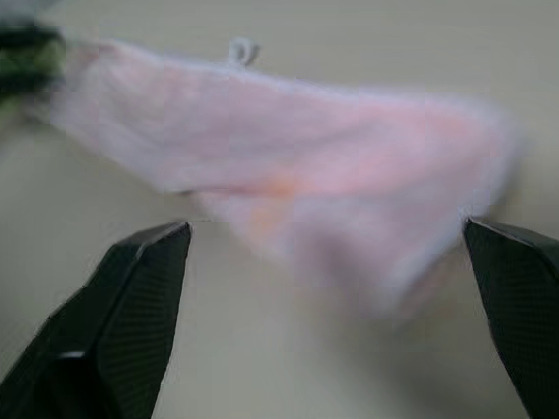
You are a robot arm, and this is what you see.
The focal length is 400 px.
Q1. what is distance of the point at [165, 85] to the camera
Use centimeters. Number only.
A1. 32.7

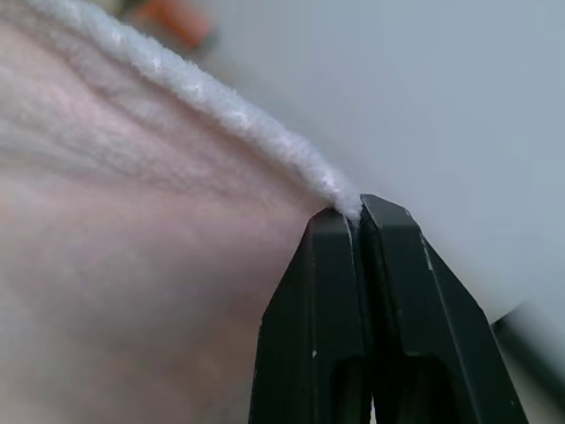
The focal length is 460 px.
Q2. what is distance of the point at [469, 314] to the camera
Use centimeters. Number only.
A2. 6.5

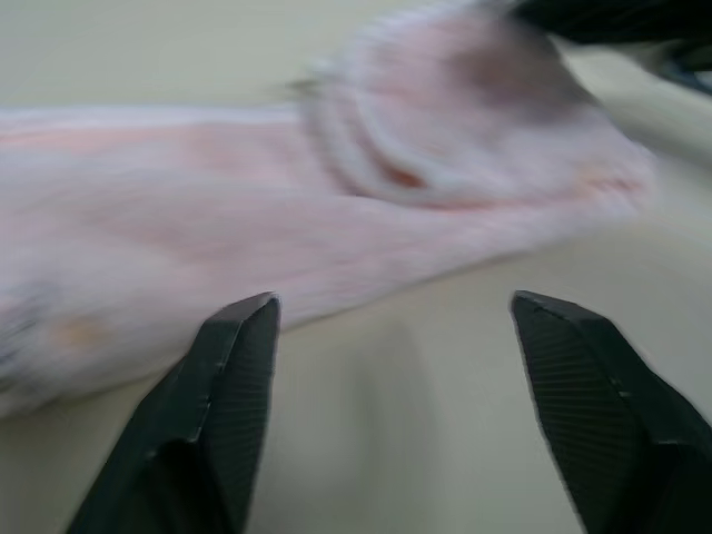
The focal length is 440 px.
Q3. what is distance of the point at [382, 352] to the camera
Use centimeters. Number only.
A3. 13.2

